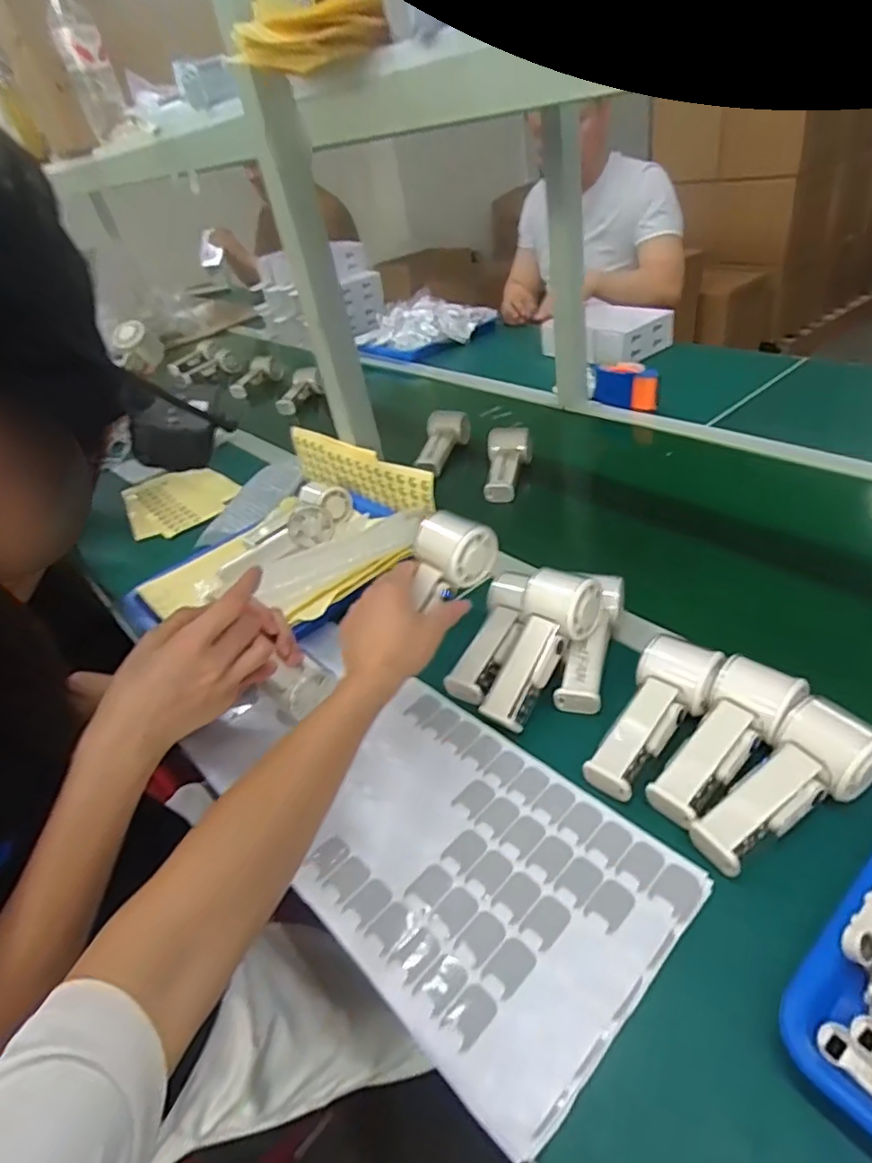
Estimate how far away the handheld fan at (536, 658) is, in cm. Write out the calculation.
Opposite edges: (573, 574), (514, 732)
Physical span ~ 15.5 cm
Apparent span = sqrt((573 - 514)**2 + (732 - 574)**2) = 169 px
Focal length ~ 610 px
Depth = focal length * physical span / apparent span = 610 * 15.5 / 169 = 55.9 cm
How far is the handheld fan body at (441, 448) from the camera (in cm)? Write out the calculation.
Opposite edges: (456, 410), (435, 477)
Physical span ~ 11.6 cm
Apparent span = sqrt((456 - 435)**2 + (477 - 410)**2) = 70 px
Depth = focal length * physical span / apparent span = 610 * 11.6 / 70 = 101.1 cm
